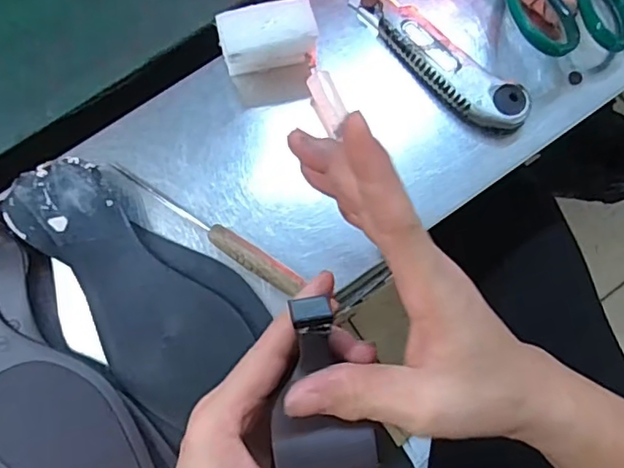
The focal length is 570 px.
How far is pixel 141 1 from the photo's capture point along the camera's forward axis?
0.474 metres

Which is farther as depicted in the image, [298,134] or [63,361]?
[63,361]

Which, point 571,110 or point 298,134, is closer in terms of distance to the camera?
point 298,134

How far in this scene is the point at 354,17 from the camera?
43.3 centimetres

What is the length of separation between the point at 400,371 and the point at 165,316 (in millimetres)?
194

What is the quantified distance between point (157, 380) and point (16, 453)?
0.305 ft

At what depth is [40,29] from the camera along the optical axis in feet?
1.568

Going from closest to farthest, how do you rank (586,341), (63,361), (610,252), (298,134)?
(298,134)
(63,361)
(586,341)
(610,252)

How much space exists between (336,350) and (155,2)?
34.1 centimetres

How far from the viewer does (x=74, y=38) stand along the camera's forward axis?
47.1cm

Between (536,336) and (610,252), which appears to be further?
(610,252)

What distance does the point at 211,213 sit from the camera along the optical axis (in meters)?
0.405

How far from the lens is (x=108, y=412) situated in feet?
1.198

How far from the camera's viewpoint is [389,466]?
54.6cm

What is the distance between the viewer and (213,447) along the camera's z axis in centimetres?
26.0

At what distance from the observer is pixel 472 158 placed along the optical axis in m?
0.403

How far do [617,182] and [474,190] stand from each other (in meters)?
0.469

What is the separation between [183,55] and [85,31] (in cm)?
8.3

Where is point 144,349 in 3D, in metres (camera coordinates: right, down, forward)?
(-0.107, 0.074, 0.376)

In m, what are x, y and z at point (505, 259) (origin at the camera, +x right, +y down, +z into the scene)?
(0.184, 0.024, 0.523)

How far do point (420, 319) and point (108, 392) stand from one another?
8.91 inches

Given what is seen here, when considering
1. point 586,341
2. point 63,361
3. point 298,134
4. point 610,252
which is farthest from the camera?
point 610,252

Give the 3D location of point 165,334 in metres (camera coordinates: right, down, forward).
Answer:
(-0.095, 0.066, 0.379)
